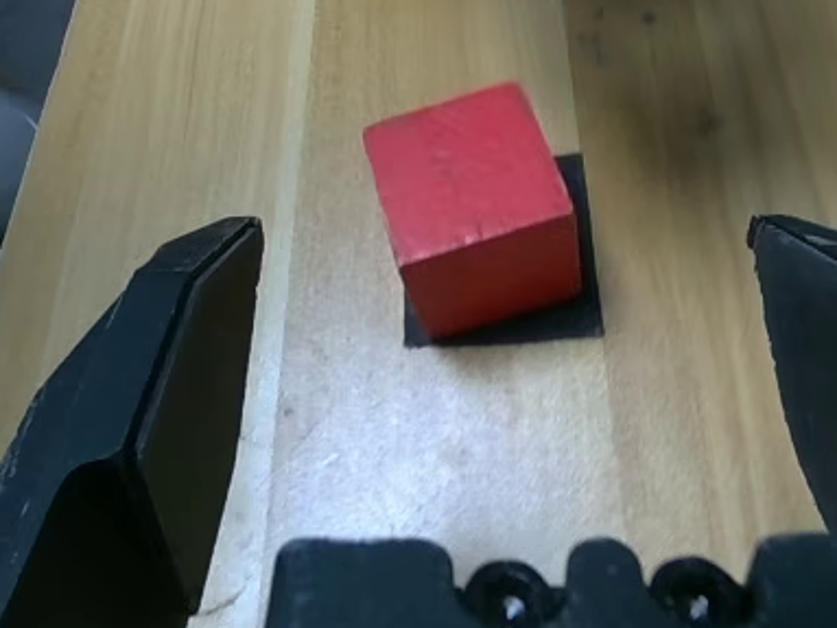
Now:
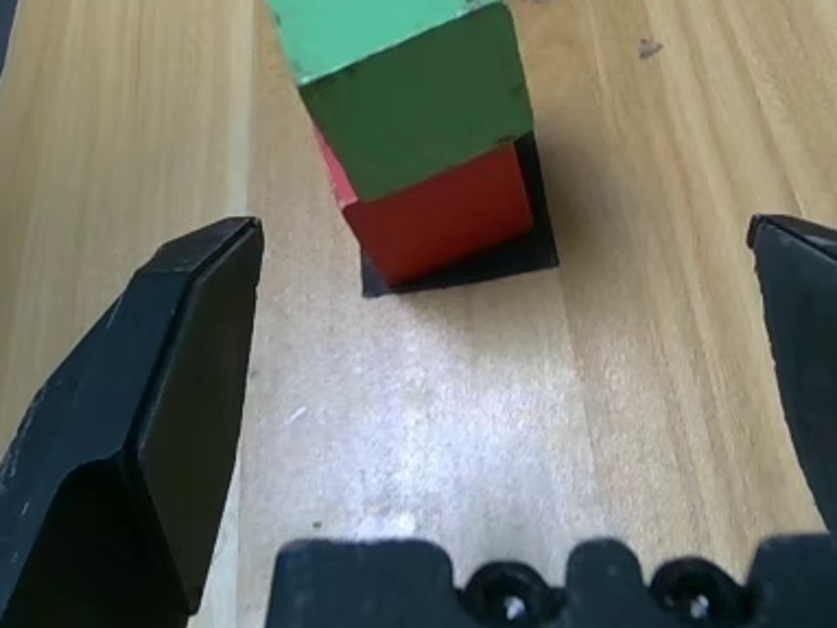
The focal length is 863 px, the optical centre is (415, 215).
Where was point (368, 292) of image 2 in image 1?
[409, 342]
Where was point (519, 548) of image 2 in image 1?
hidden
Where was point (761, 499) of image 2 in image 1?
hidden
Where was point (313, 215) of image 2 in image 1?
[359, 257]
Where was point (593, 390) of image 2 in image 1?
[630, 469]
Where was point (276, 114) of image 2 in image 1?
[329, 149]
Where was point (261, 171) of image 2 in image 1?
[309, 205]
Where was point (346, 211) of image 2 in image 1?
[403, 266]
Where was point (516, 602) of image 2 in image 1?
on the gripper
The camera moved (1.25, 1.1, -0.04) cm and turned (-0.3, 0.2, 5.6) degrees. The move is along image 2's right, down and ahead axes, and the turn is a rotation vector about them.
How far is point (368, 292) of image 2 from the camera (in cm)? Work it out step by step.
Match in image 1: (409, 342)
Lens distortion: small
Without the rotation = (409, 342) rotated by (0.3, -0.2, -5.6) degrees = (418, 338)
Shift in x = 418 - 368 = 50 px
Pixels from centre = 418 - 415 = 3 px
Depth = (focal length × move right - pixels from centre × move ahead) / shift = (863 × 1.25 - 3 × (-0.04)) / 50 = (1078.75 - (-0.12)) / 50 = 1078.87 / 50 = 21.6 cm
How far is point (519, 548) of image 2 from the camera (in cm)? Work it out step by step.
Match in image 1: hidden, so can't triangulate
Depth ≈ 17.4 cm
